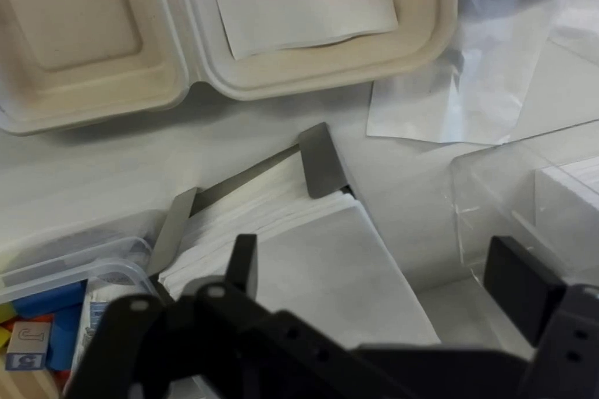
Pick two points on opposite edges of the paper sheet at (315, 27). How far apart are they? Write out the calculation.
Actual span ≈ 11.4 cm
Opposite edges: (224, 27), (396, 27)
Span in pixels = 396 − 224 = 172 px
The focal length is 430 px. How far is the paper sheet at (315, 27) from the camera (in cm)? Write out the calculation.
Distance from the camera = focal length × actual span ÷ span in pixels = 430 × 11.4 ÷ 172 = 28.5 cm
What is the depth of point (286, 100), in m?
0.321
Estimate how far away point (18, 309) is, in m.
0.351
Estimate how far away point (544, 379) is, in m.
0.075
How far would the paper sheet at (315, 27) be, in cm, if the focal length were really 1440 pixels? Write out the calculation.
Distance from the camera = focal length × actual span ÷ span in pixels = 1440 × 11.4 ÷ 172 = 95.4 cm
